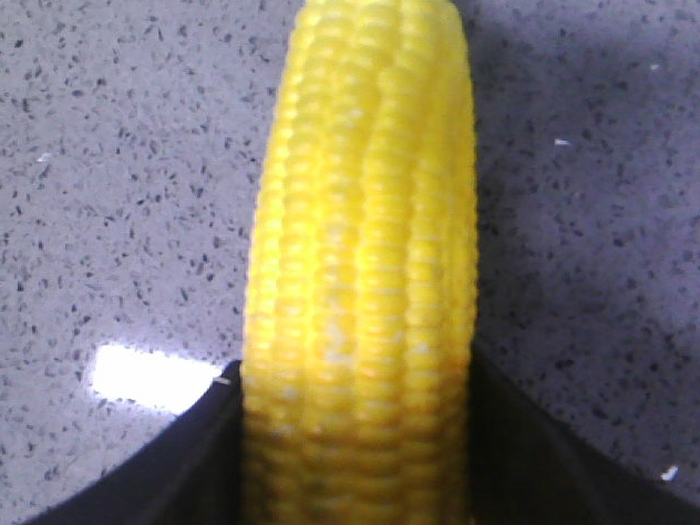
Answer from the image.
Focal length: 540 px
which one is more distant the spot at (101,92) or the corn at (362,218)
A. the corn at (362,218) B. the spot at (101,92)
B. the spot at (101,92)

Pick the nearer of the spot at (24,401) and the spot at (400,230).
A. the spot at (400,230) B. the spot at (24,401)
A. the spot at (400,230)

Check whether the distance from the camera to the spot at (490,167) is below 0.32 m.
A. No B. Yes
B. Yes

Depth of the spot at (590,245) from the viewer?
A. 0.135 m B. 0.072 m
A. 0.135 m

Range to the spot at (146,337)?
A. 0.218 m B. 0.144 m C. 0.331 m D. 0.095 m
B. 0.144 m

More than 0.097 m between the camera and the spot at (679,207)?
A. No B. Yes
B. Yes

